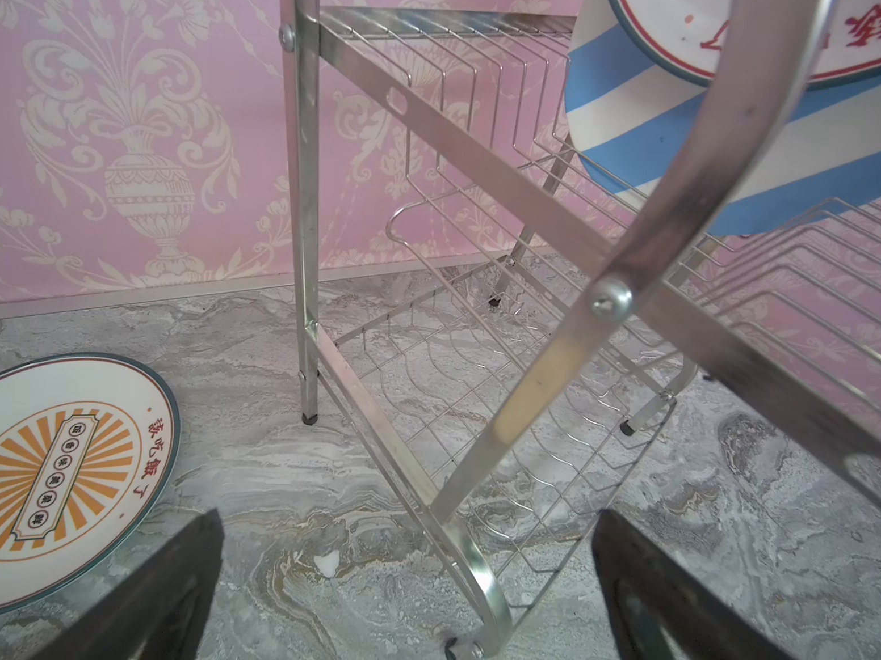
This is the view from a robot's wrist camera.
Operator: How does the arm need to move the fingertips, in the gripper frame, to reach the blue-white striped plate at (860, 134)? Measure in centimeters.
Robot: Right by 21.0 centimeters / up by 7.8 centimeters / forward by 13.0 centimeters
